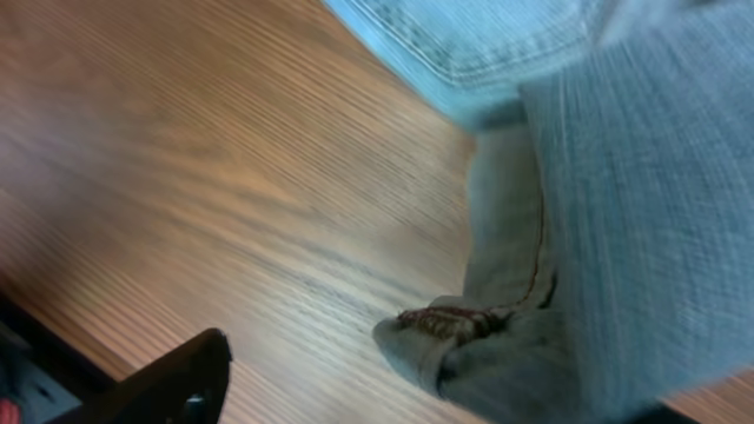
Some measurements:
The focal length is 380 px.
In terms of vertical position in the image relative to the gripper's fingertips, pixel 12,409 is further down.
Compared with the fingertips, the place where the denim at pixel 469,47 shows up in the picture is higher.
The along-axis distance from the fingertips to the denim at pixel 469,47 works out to 0.128m.
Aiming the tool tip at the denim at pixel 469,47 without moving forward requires 0.045m right and 0.066m up.
